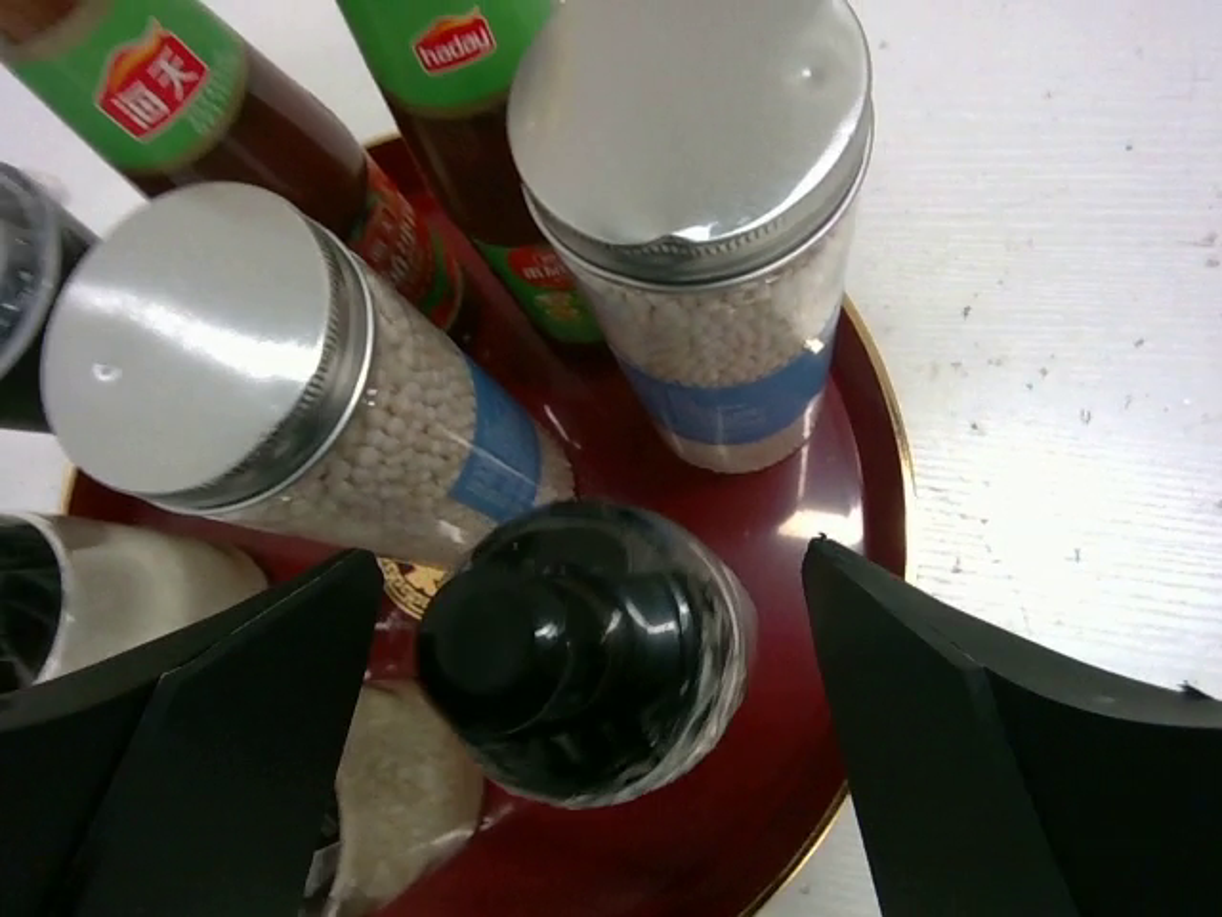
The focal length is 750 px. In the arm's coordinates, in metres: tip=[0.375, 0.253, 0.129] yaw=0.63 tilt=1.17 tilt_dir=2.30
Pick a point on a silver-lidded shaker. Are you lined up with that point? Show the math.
Silver-lidded shaker: at (235, 373)
Where the gripper would land, going straight down: (589, 562)
Error right in the picture ≈ -0.047 m
Error up in the picture ≈ 0.026 m
Picture right, in the arm's axes = (cos(yaw), sin(yaw)) = (cos(0.63), sin(0.63)) = (0.808, 0.589)
Picture up, in the arm's axes = (-sin(yaw), cos(yaw)) = (-0.589, 0.808)
Move = error right × picture right + error up × picture up = -0.047 × (0.808, 0.589) + 0.026 × (-0.589, 0.808) = (-0.053, -0.007) m
Goal = tip + move = (0.375, 0.253) + (-0.053, -0.007) = (0.322, 0.246) m
Distance to move = √((-0.053)² + (-0.007)²) = 0.053 m
Lined up (within 0.02 m)? 0.053 ≥ 0.02, so no
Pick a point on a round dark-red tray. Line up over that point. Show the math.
Round dark-red tray: at (701, 849)
Where the gripper would land, going straight down: (589, 562)
Error right in the picture ≈ 0.007 m
Error up in the picture ≈ -0.072 m
Picture right, in the arm's axes = (cos(yaw), sin(yaw)) = (cos(0.63), sin(0.63)) = (0.808, 0.589)
Picture up, in the arm's axes = (-sin(yaw), cos(yaw)) = (-0.589, 0.808)
Move = error right × picture right + error up × picture up = 0.007 × (0.808, 0.589) + (-0.072) × (-0.589, 0.808) = (0.048, -0.054) m
Goal = tip + move = (0.375, 0.253) + (0.048, -0.054) = (0.423, 0.199) m
Distance to move = √(0.048² + (-0.054)²) = 0.072 m
Lined up before moving (within 0.02 m)? 0.072 ≥ 0.02, so no
